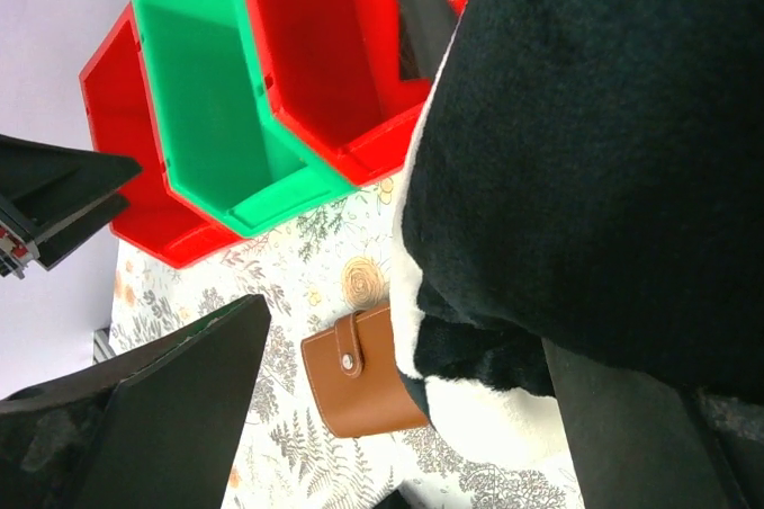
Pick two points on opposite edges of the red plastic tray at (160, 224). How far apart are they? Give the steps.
Real size ~ 18.1 cm
Edges: (92, 58), (190, 263)
Size in the image = sqrt((190 - 92)**2 + (263 - 58)**2) = 227 px
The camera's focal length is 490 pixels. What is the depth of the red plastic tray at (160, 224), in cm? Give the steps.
Distance from the camera = focal length * real size / size in the image = 490 * 18.1 / 227 = 39.1 cm
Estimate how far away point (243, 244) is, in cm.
41.8
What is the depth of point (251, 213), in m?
0.33
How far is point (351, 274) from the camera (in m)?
0.34
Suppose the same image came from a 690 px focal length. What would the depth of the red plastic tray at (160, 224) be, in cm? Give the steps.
Distance from the camera = focal length * real size / size in the image = 690 * 18.1 / 227 = 55.0 cm
